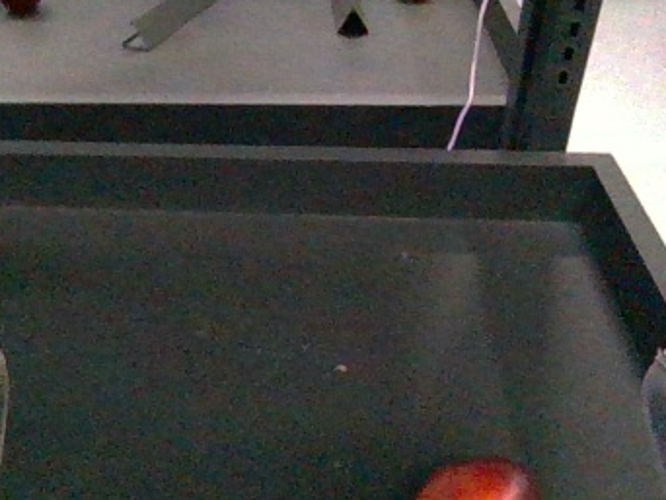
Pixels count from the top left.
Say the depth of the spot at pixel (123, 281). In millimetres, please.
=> Around 724 mm.
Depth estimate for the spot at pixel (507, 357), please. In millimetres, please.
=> Around 672 mm.
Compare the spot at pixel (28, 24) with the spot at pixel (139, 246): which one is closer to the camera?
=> The spot at pixel (139, 246).
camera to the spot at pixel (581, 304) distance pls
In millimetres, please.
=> Around 734 mm.
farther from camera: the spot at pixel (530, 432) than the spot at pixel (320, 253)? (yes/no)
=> No.
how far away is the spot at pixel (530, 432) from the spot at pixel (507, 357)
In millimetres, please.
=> Around 84 mm.
